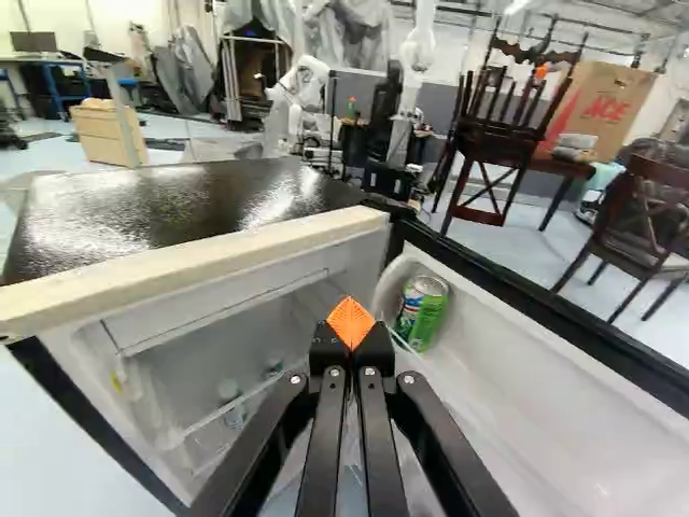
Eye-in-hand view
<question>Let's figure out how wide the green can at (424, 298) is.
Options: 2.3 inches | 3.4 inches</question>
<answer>2.3 inches</answer>
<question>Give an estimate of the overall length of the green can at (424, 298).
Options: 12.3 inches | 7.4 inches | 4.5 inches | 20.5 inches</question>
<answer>4.5 inches</answer>
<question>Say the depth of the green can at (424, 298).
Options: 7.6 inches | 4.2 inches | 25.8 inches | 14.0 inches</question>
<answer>14.0 inches</answer>
